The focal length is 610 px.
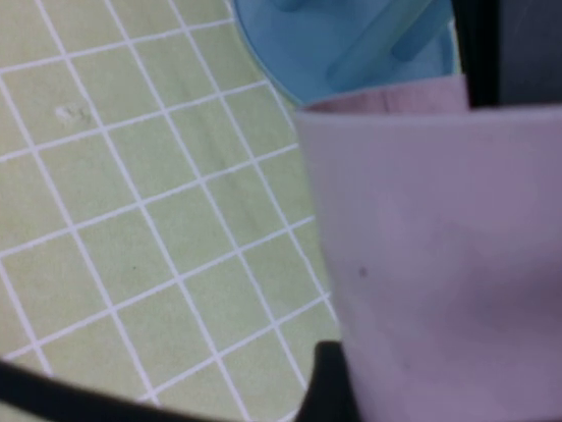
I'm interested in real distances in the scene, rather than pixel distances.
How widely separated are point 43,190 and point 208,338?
12.1cm

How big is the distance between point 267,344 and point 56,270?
12.5cm

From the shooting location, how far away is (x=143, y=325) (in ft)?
1.082

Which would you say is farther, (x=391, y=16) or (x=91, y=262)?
(x=391, y=16)

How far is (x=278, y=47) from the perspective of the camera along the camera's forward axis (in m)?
0.429

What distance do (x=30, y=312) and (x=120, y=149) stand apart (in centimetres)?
10.5

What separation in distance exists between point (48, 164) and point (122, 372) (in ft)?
0.394

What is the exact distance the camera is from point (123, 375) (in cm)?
31.7

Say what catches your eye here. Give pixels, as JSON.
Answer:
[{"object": "pale pink cup", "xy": [453, 250]}]

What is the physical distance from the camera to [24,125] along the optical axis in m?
0.340

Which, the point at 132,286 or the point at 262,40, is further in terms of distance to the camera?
the point at 262,40

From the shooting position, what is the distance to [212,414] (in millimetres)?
331

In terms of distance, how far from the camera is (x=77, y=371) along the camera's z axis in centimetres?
30.9

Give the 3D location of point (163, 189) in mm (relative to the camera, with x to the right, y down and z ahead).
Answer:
(-69, -13, 361)

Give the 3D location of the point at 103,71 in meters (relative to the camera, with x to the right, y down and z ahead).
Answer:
(-0.107, -0.084, 0.370)

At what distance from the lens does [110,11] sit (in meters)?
0.388

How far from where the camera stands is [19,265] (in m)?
0.314
